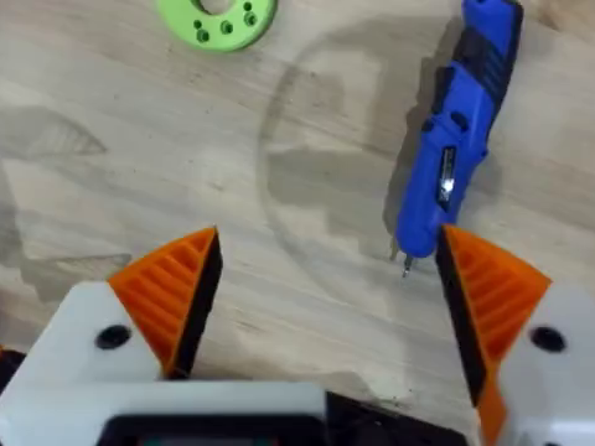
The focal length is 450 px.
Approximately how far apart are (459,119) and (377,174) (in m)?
0.084

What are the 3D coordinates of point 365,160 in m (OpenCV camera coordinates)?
(0.058, -0.054, 0.384)

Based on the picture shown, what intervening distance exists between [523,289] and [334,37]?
275 millimetres

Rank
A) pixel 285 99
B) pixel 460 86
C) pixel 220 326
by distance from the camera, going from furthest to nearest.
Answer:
1. pixel 220 326
2. pixel 285 99
3. pixel 460 86

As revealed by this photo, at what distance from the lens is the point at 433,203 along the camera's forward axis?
34.6 cm

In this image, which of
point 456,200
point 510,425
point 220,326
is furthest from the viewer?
point 220,326

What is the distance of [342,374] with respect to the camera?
45.8 centimetres

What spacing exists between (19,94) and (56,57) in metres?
0.048

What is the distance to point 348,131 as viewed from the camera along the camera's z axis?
37.7cm

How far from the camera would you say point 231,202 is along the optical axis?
0.407 m

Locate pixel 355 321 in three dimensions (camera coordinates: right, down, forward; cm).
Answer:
(5.6, 9.5, 43.7)

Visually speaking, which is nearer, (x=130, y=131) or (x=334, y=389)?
(x=130, y=131)

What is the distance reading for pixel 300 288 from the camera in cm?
43.0

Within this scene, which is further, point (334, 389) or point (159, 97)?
point (334, 389)

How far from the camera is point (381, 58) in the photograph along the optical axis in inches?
14.02

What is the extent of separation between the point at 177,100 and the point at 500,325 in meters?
0.325

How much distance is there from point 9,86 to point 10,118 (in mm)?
27

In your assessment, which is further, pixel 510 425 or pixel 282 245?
pixel 282 245

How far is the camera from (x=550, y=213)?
15.18 inches

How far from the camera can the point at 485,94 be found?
323 mm

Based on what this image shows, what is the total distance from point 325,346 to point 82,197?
266 mm

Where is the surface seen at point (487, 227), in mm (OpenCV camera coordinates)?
(168, 4, 394)

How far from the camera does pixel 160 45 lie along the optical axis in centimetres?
36.7
